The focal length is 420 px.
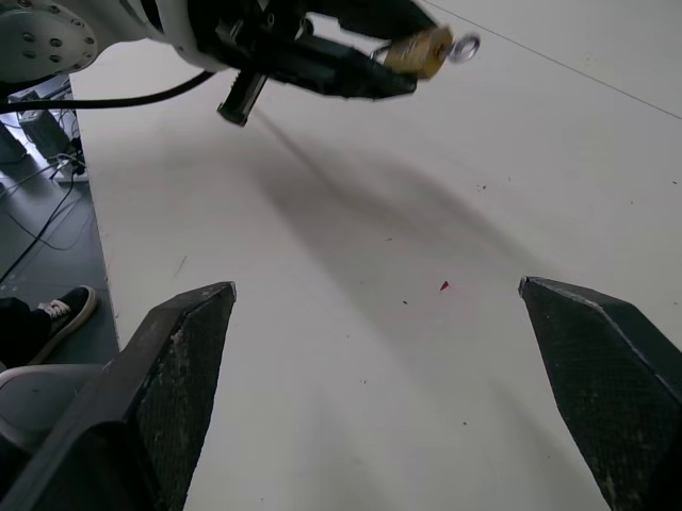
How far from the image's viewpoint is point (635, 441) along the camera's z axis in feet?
0.210

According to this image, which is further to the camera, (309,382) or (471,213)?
(471,213)

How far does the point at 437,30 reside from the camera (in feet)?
0.545

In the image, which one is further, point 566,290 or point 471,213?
point 471,213

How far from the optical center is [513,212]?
229mm

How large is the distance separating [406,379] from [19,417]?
0.943ft

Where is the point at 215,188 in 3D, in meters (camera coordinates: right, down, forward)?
(-0.076, -0.042, 0.266)

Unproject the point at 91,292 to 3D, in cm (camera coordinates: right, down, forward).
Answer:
(-59.2, 9.1, 100.5)

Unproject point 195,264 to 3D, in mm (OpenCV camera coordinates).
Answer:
(-76, 5, 227)

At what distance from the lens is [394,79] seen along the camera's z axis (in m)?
0.168

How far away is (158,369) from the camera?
0.207 feet

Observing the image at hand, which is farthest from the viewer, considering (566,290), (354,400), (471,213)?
(471,213)

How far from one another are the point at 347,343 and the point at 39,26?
22.1cm

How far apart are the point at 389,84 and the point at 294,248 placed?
100mm

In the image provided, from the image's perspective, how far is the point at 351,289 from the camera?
20.9 centimetres

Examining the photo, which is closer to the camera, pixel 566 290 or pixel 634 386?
pixel 634 386

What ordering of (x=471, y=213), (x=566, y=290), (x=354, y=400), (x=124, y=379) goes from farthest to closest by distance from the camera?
(x=471, y=213), (x=354, y=400), (x=566, y=290), (x=124, y=379)

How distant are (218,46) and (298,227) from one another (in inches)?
3.93

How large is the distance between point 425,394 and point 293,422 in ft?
0.175

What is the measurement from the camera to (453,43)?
0.167 meters

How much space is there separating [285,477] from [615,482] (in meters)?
0.110

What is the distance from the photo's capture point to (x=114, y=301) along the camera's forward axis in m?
0.213

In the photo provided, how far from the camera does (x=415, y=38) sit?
6.72 inches
